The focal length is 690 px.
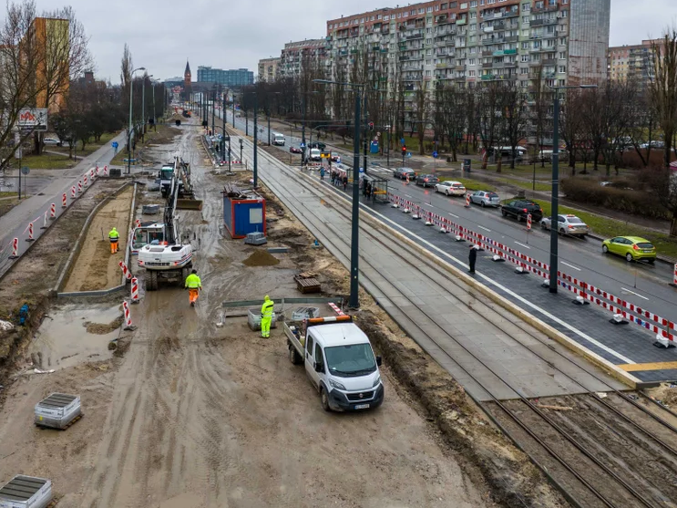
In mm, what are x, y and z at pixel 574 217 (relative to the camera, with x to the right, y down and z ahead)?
(12442, -1924, 36774)

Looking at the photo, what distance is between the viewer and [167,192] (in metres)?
47.6

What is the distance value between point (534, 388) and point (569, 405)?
1072 millimetres

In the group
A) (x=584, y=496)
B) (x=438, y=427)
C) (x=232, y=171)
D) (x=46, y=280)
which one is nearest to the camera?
(x=584, y=496)

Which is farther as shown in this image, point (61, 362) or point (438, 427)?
point (61, 362)

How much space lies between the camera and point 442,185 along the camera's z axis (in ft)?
171

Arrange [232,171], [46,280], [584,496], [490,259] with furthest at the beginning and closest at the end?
[232,171], [490,259], [46,280], [584,496]

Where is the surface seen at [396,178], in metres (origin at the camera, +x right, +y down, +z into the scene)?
(5.16, -6.70, 61.51)

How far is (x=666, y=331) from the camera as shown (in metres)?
19.8

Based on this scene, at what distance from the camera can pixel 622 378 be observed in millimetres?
16516

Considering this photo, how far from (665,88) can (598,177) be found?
14753mm

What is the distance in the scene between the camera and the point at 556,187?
78.9 feet

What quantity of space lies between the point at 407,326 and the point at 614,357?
231 inches

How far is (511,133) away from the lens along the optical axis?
237 ft

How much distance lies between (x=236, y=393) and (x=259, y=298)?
8147 mm

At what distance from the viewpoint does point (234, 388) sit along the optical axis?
16191 millimetres

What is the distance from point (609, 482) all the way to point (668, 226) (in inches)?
1178

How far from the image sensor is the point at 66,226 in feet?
119

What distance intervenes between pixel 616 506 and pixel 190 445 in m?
7.54

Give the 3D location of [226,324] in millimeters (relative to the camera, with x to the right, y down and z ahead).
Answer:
(-3419, 2139, 21123)

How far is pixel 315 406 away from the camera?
15253 mm

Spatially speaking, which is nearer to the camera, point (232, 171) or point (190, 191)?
point (190, 191)

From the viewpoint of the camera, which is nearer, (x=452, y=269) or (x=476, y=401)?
(x=476, y=401)
